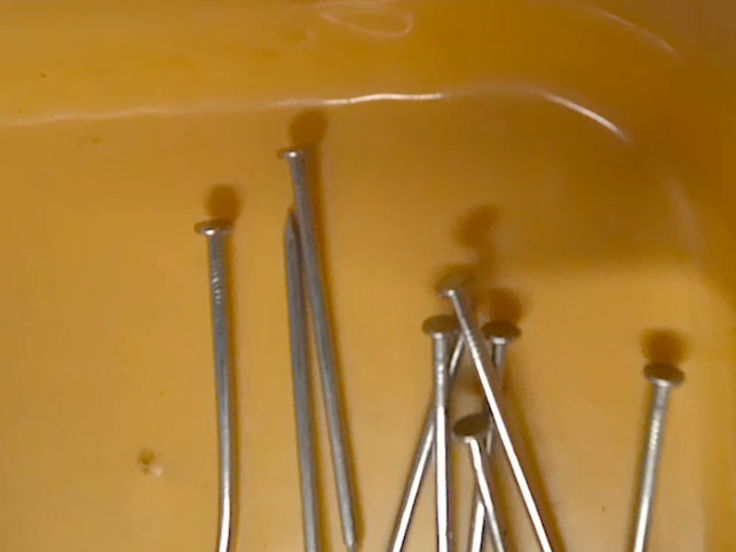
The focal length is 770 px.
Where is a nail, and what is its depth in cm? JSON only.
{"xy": [293, 155], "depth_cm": 13.6}
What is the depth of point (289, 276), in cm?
14.1
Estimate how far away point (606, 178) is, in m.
0.129
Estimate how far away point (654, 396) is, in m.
0.132
